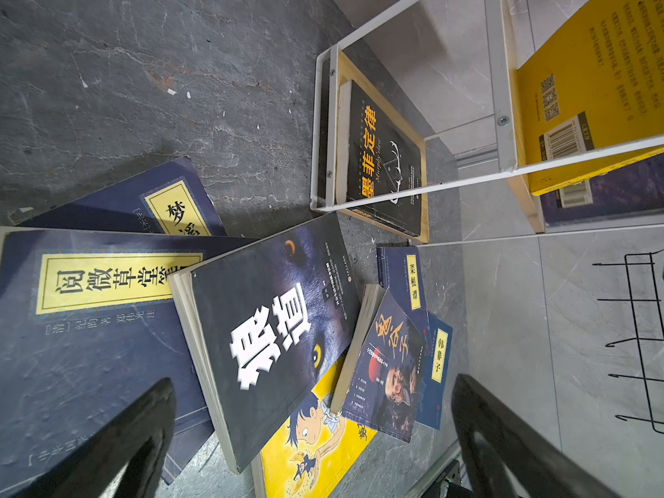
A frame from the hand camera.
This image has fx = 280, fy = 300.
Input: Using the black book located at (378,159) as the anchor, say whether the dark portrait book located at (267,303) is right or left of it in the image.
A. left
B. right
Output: A
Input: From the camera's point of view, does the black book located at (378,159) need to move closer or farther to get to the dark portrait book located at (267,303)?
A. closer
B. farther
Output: A
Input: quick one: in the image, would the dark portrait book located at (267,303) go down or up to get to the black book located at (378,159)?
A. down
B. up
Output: B
